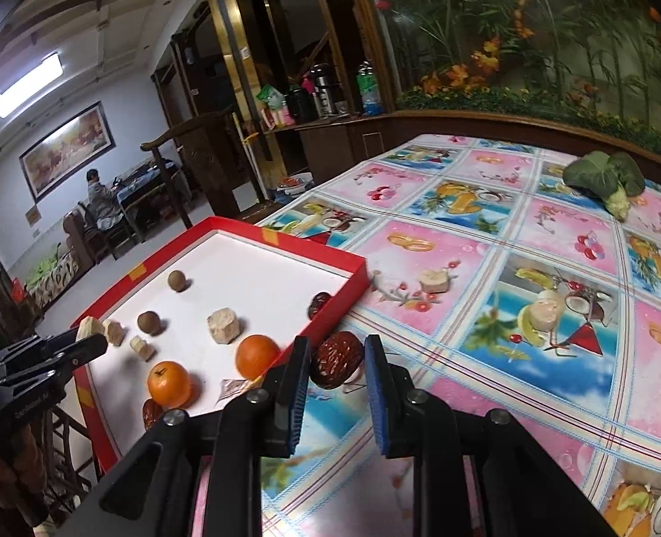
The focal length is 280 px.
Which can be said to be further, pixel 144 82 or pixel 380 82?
pixel 144 82

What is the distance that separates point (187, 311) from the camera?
24.5cm

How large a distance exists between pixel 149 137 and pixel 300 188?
13.128 feet

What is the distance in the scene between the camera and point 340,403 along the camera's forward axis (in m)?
0.156

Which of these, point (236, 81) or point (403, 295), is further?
point (236, 81)

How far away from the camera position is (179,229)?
2.923 metres

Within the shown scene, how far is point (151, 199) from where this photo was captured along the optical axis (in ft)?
10.815

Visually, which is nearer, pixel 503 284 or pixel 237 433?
pixel 237 433

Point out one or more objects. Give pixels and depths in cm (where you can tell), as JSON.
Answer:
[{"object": "flowered tablecloth", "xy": [540, 231], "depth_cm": 23.5}, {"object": "wrinkled red date", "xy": [338, 361], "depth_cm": 11.2}, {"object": "green leafy vegetable", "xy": [605, 177]}]

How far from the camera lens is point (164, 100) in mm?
3488

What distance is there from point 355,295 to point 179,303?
183 mm

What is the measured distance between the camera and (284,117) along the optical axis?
5.450ft

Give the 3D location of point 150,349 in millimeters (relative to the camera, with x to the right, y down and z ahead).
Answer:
(-160, 71, 200)

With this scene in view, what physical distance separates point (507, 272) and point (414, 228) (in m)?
0.118

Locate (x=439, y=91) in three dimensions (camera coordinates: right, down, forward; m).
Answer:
(0.517, -0.854, 1.059)

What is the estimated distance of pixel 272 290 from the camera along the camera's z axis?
25.0cm

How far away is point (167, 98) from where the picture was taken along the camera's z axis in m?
3.490

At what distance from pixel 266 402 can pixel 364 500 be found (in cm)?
9.1
